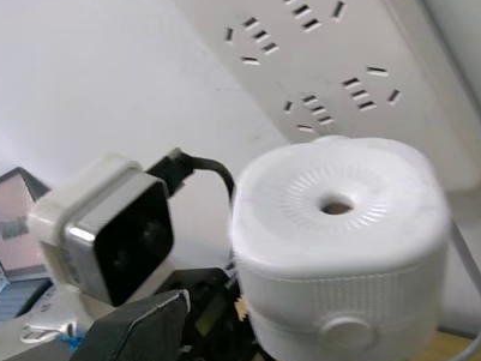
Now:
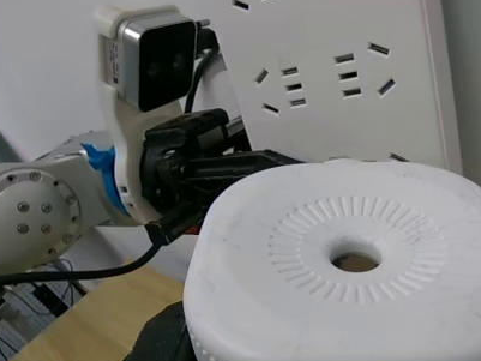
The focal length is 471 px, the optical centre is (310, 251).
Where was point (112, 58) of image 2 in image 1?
moved
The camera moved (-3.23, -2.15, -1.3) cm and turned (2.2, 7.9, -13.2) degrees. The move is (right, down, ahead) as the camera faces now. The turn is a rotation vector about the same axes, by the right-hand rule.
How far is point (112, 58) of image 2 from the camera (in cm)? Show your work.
In image 1: it moved, so can't triangulate
Depth by eye ≈ 19.1 cm
